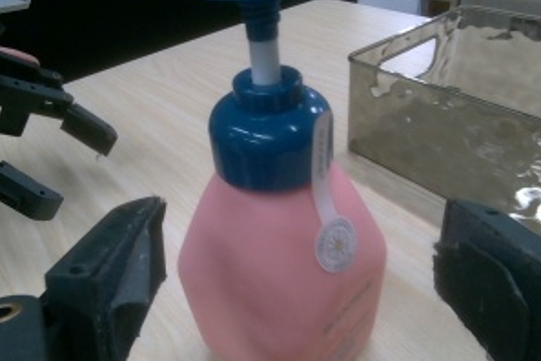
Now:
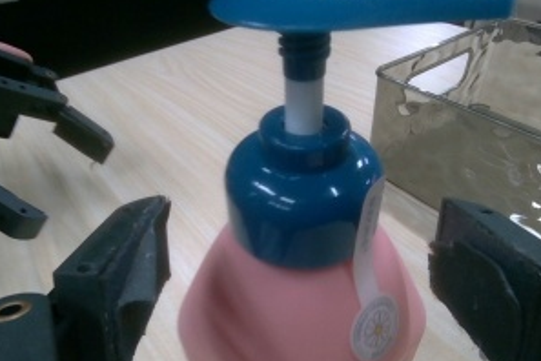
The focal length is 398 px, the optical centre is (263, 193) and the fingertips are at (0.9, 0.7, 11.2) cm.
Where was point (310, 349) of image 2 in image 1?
[283, 260]
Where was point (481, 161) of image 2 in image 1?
[453, 136]
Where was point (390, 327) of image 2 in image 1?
[349, 245]
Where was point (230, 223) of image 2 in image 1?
[216, 165]
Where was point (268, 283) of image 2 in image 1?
[248, 208]
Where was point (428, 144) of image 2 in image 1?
[402, 123]
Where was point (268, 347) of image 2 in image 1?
[250, 262]
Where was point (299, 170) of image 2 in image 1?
[266, 112]
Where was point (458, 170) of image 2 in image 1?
[431, 145]
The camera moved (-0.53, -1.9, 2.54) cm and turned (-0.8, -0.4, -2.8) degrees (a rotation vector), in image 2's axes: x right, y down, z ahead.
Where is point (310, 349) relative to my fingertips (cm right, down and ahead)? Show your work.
Match in image 1: (283, 260)
Lens distortion: small
With the camera's turn undone = (283, 260) rotated by (0.8, 0.4, 2.8) degrees = (283, 255)
Disparity in y = 255 - 349 = -94 px
Pixels from centre = 255 - 193 = 62 px
Depth = (focal length * move down - pixels from centre * move ahead) / disparity = (398 * (-1.9) - 62 * 2.54) / (-94) = (-756.2 - 157.48) / (-94) = -913.68 / (-94) = 9.7 cm
Right of the camera = (x - centre x) * depth / focal length = (310 - 263) * 9.7 / 398 = 1.1 cm
Down from the camera = (y - centre y) * depth / focal length = (349 - 193) * 9.7 / 398 = 3.8 cm
Offset = (right, down, depth) - fingertips = (1.1, 3.8, 9.7) - (0.9, 0.7, 11.2) = (0.2, 3.1, -1.5) cm
Between the fingers? no
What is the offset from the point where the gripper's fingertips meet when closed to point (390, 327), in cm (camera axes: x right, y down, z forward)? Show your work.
Match in image 1: (349, 245)
Lens distortion: small
With the camera's turn undone = (349, 245) rotated by (0.8, 0.4, 2.8) degrees = (349, 244)
Disparity in y = 244 - 327 = -83 px
Pixels from centre = 244 - 193 = 51 px
Depth = (focal length * move down - pixels from centre * move ahead) / disparity = (398 * (-1.9) - 51 * 2.54) / (-83) = (-756.2 - 129.54) / (-83) = -885.74 / (-83) = 10.7 cm
Right of the camera = (x - centre x) * depth / focal length = (390 - 263) * 10.7 / 398 = 3.4 cm
Down from the camera = (y - centre y) * depth / focal length = (327 - 193) * 10.7 / 398 = 3.6 cm
Offset = (right, down, depth) - fingertips = (3.4, 3.6, 10.7) - (0.9, 0.7, 11.2) = (2.5, 2.9, -0.5) cm
Between the fingers? no
